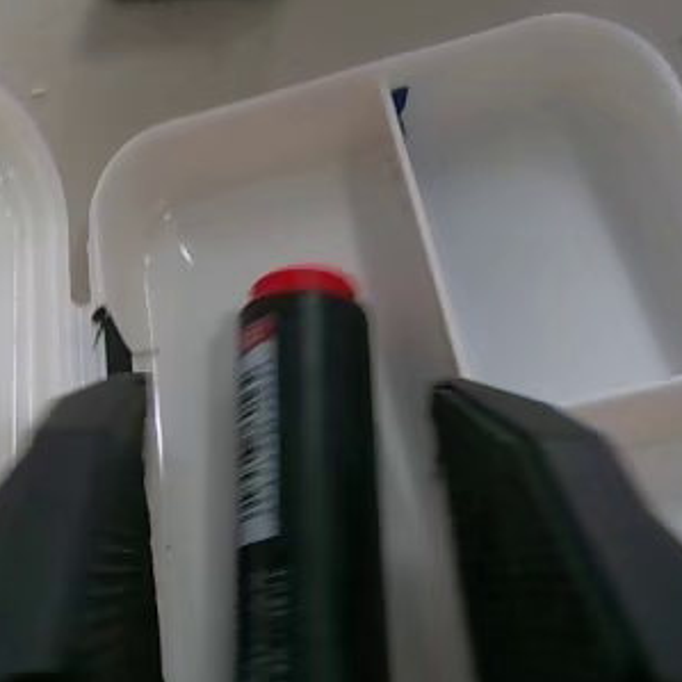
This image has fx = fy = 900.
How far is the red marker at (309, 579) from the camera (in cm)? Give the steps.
Real span ≈ 1.8 cm
Edges: (236, 579), (382, 579)
Apparent span = 382 − 236 = 146 px
Distance from the camera = focal length × real span ÷ apparent span = 900 × 1.8 ÷ 146 = 11.1 cm
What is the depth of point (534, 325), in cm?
13.0
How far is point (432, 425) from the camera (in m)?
0.121
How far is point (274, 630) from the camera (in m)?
0.109
